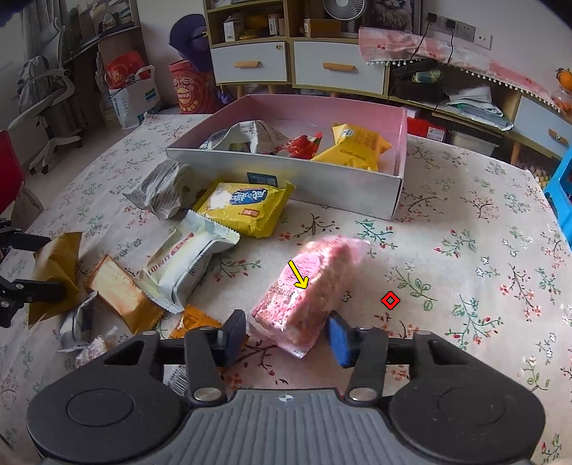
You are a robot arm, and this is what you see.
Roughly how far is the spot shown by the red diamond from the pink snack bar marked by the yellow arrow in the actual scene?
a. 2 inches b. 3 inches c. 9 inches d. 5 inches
b
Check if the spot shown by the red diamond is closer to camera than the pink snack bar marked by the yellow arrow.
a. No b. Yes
a
